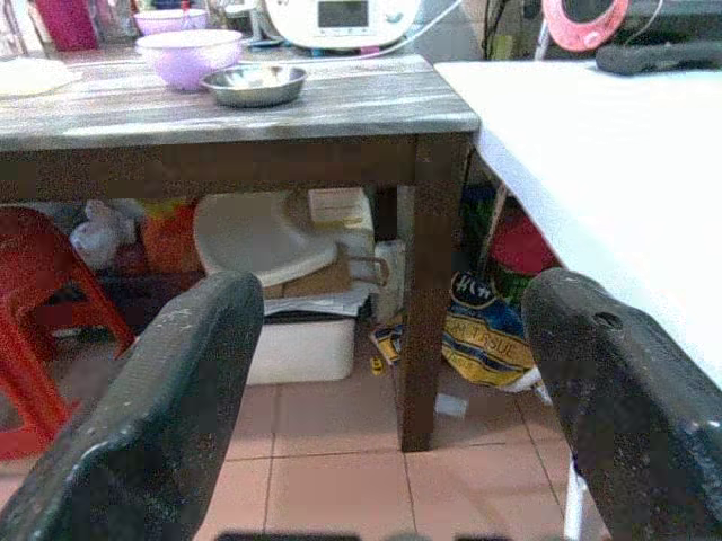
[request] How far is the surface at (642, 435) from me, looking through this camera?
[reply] 0.063 metres
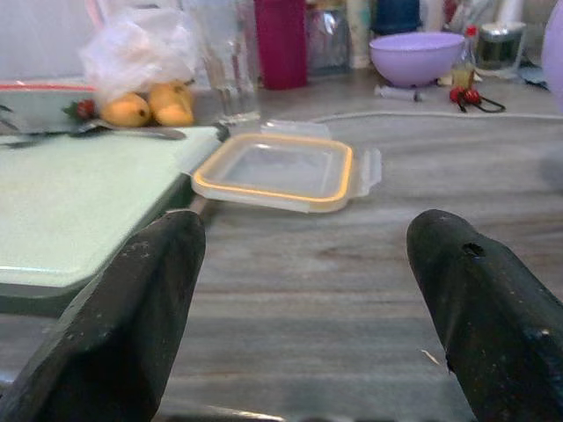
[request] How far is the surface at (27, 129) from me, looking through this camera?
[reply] 0.453 metres
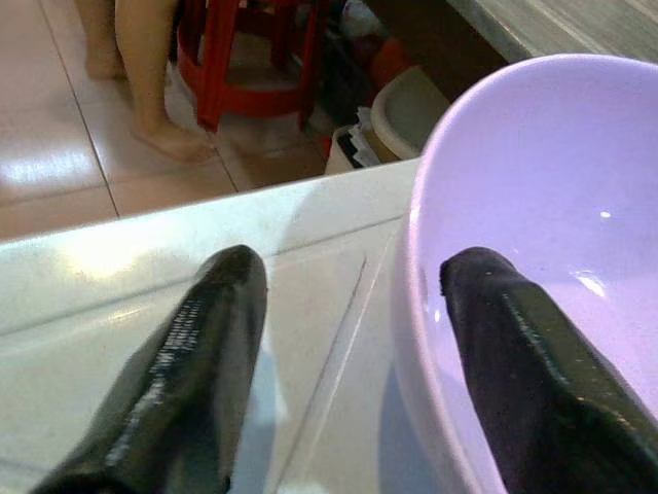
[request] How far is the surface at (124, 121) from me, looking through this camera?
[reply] 1.034 metres
